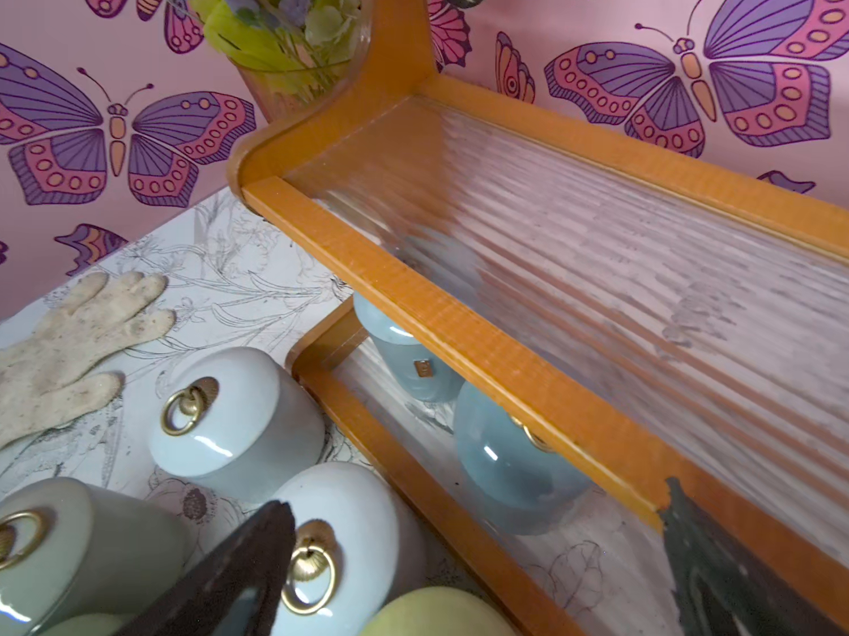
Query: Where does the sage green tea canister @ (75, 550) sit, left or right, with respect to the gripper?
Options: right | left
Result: left
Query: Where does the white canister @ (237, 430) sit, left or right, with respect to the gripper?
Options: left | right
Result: left
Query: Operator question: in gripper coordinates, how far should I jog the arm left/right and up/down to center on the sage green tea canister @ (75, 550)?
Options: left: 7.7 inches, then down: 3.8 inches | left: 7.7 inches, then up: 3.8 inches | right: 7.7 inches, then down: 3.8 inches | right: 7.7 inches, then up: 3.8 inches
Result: left: 7.7 inches, then down: 3.8 inches
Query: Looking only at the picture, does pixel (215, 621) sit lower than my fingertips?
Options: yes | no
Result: yes
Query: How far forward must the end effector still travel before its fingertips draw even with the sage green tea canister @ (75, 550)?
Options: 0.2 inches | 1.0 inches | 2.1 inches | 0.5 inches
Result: 2.1 inches
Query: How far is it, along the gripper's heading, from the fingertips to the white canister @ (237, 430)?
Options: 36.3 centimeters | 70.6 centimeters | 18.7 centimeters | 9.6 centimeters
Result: 9.6 centimeters
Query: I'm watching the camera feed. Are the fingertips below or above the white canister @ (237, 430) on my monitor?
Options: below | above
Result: below
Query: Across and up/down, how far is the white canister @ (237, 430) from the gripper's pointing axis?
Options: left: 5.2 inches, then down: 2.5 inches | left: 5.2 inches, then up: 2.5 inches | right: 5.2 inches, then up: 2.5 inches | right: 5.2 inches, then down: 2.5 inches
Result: left: 5.2 inches, then down: 2.5 inches
